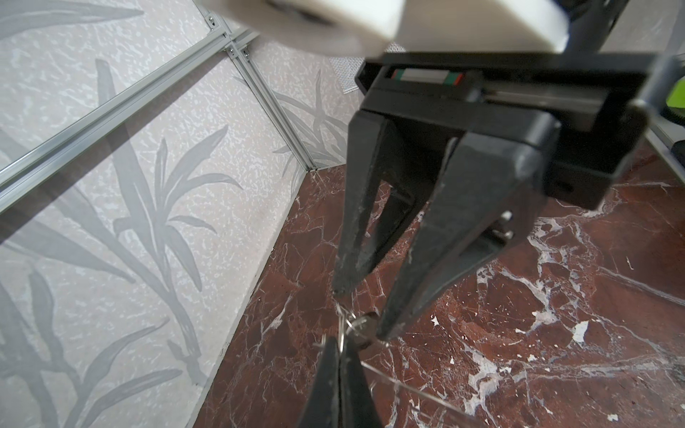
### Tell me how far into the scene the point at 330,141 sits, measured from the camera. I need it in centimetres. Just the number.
76.0

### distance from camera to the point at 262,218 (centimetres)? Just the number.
65.2

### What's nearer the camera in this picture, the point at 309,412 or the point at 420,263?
point at 309,412

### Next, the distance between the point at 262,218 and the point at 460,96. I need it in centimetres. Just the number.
62.5

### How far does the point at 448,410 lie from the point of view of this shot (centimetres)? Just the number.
28.4

